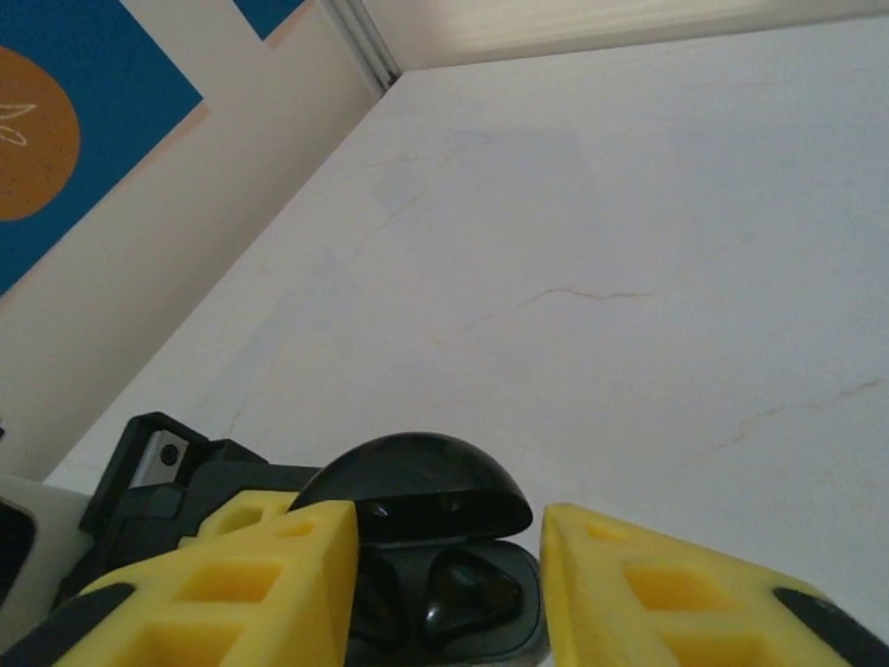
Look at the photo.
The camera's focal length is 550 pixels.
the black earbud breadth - 16 millimeters
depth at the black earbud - 90 millimeters
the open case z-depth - 92 millimeters
